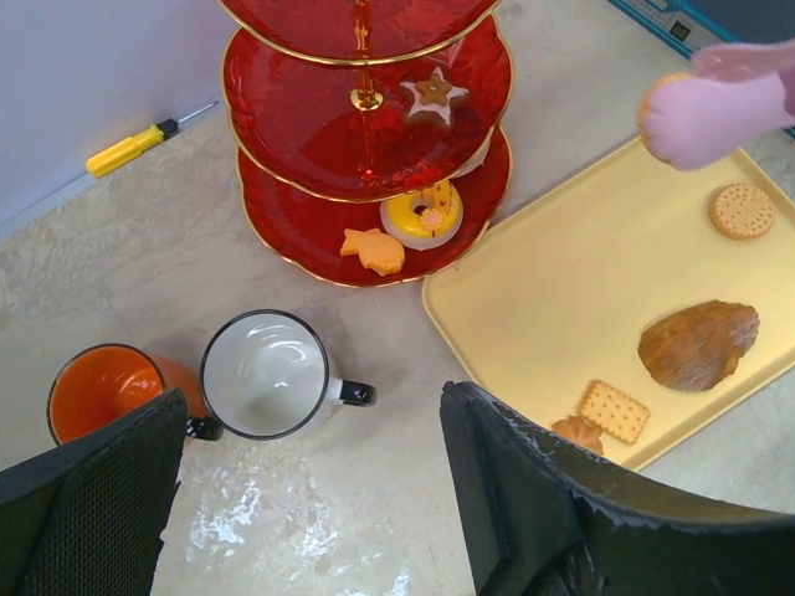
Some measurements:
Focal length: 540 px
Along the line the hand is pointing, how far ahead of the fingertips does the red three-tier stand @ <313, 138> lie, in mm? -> Estimated 249mm.
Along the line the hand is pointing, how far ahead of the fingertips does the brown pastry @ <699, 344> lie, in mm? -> Estimated 168mm.
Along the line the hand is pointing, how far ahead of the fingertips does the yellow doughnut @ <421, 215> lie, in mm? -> Estimated 274mm.
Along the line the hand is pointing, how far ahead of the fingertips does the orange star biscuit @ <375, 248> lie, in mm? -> Estimated 257mm.
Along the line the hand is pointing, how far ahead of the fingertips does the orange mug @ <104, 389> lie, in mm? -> Estimated 157mm.
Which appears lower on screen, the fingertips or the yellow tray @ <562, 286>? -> The fingertips are lower in the photo.
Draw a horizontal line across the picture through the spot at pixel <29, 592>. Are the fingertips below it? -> No.
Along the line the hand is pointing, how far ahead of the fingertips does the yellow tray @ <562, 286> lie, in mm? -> Estimated 232mm.
